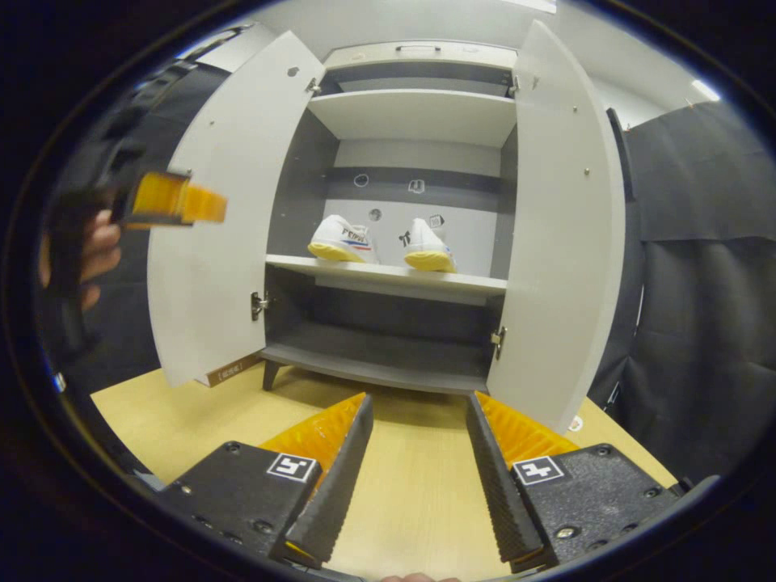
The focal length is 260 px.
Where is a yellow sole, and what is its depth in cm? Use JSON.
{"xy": [427, 261], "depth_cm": 37.6}
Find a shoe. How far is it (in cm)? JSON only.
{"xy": [340, 243], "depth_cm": 39.0}
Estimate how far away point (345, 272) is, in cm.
46.7
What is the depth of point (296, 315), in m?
0.589
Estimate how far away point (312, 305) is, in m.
0.675
